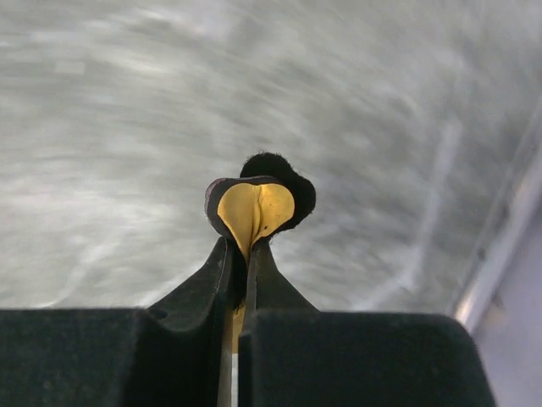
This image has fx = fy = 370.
Input: distance from camera to the spot at (458, 258)?
Output: About 22.3 centimetres.
Input: How far apart are the spot at (118, 244) and the spot at (458, 258) in real space, point to point?
Output: About 21.2 centimetres.
Input: Can you tell me which is farther away, the spot at (69, 205) or the spot at (192, 302)?
Output: The spot at (69, 205).
